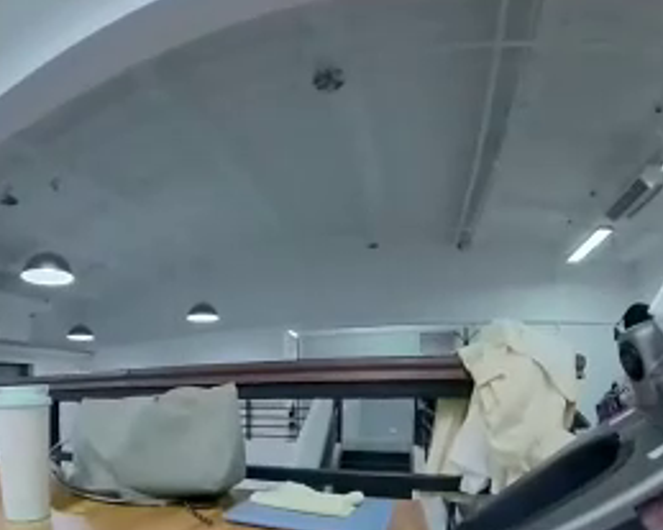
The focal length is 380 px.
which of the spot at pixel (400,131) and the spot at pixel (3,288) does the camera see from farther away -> The spot at pixel (3,288).
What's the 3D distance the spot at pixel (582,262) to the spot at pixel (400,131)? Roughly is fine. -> 3.8 m.
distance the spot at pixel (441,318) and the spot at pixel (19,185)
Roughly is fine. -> 5.6 m.
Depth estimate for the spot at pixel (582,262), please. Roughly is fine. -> 5.7 m.
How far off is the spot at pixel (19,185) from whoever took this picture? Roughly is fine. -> 3.4 m.
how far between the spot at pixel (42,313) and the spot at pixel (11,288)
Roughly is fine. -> 0.7 m.
